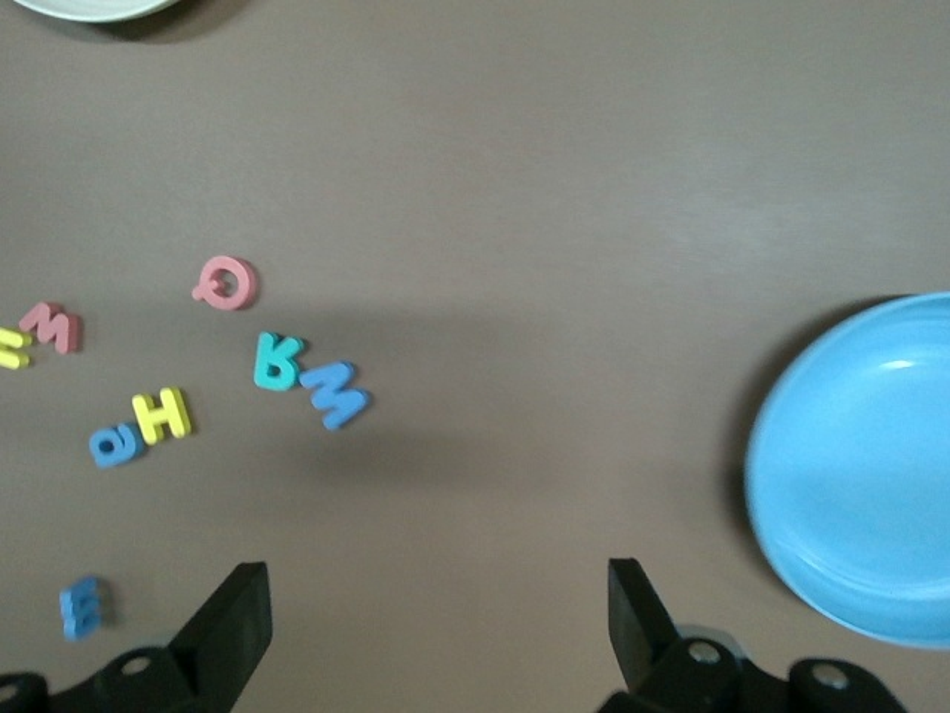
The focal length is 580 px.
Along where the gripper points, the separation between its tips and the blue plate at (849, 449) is 15.9 cm.
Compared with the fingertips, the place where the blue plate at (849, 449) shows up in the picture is higher.
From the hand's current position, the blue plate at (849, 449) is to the right.
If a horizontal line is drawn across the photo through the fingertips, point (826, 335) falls above it.
